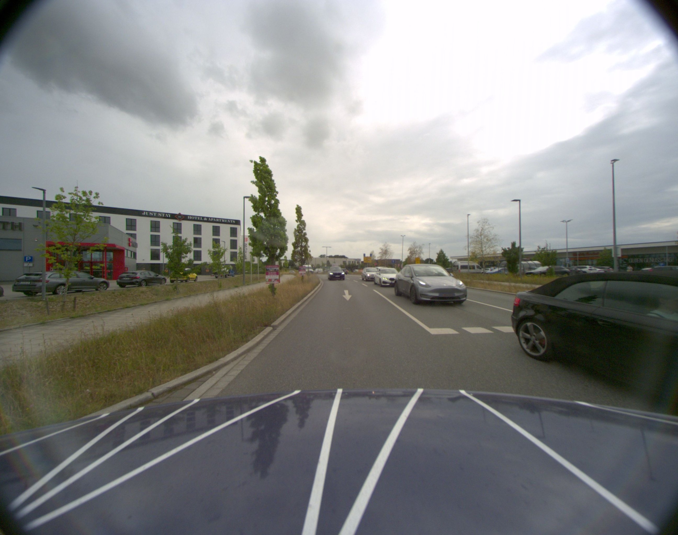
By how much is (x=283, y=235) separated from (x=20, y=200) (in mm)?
64869

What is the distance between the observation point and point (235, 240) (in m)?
62.6

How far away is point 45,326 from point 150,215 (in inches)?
2342

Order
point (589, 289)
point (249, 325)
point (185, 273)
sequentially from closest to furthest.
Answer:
1. point (589, 289)
2. point (249, 325)
3. point (185, 273)

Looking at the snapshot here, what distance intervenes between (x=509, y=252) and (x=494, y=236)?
18.4 feet

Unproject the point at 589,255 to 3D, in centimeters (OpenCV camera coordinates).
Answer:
(6127, -348, 5850)

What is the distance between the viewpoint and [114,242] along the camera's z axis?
29.4 meters

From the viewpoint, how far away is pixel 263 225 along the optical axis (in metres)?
10.4

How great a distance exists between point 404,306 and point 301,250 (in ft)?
46.6

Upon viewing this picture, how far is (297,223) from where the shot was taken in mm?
22003

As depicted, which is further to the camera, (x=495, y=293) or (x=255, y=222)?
(x=495, y=293)

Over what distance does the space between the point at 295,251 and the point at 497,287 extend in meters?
16.1

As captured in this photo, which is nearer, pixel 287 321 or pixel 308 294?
pixel 287 321

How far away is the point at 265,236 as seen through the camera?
10.3 metres

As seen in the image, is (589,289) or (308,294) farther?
(308,294)

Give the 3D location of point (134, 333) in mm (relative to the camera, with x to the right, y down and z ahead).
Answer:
(-4578, 1422, 5296)

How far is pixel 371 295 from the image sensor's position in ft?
44.9

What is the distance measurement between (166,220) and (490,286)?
64251mm

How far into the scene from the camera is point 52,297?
1351cm

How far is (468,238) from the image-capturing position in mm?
28443

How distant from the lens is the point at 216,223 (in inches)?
2361

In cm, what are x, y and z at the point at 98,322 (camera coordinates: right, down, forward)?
(-705, 152, 693)

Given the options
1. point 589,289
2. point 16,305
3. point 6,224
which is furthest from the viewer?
point 6,224
